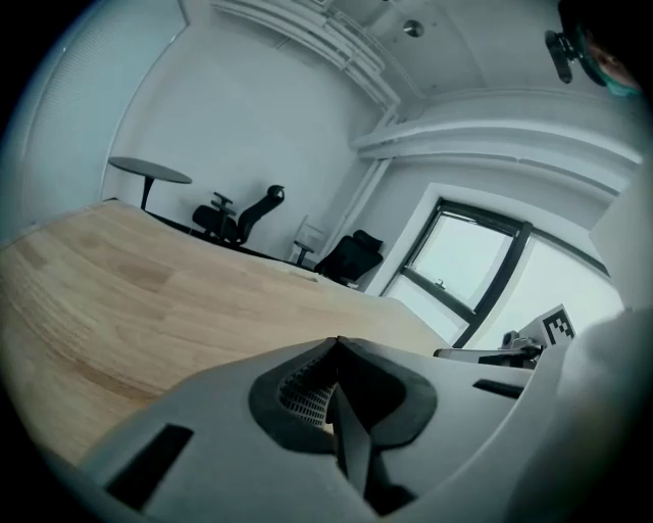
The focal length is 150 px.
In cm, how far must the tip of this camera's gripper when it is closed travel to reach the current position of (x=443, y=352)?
14.3

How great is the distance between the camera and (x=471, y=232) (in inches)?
45.21

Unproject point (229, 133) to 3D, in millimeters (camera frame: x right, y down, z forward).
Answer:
(-1156, -1452, 1252)

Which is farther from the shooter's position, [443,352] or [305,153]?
[305,153]

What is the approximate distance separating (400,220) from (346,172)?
1.11m

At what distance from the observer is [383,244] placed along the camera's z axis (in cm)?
161.6

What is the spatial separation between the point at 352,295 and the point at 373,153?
77.33 inches

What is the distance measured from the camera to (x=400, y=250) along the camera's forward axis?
1.55 m

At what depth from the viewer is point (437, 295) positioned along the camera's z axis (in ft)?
4.15

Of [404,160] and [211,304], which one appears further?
[404,160]

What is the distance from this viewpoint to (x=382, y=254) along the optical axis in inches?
62.34

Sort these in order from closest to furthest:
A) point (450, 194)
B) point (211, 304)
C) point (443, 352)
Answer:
1. point (443, 352)
2. point (211, 304)
3. point (450, 194)

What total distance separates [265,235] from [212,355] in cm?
202.6

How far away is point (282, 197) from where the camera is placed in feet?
5.20

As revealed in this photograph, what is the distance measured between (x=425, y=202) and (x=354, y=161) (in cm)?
120.3

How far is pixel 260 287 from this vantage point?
336 millimetres

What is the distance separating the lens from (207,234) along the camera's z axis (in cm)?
134.2

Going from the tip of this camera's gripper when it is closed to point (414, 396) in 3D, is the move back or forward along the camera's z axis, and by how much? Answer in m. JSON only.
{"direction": "back", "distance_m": 0.057}

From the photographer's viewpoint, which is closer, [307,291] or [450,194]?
[307,291]

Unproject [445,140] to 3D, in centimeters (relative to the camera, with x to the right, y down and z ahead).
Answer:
(95.3, -101.7, 91.6)

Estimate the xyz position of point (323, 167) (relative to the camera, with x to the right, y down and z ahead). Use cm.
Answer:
(-10.2, -127.6, 188.7)

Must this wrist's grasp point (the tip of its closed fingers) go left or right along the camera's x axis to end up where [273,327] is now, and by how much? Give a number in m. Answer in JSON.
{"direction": "left", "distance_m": 0.110}

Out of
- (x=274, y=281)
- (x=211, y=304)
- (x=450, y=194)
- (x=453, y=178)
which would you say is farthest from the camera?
(x=450, y=194)

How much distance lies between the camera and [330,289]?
0.54 metres

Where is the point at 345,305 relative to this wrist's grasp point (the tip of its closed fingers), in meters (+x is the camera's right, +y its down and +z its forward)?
(0.036, 0.087, 0.367)

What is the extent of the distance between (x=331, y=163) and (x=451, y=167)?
1459mm

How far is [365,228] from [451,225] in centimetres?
99.4
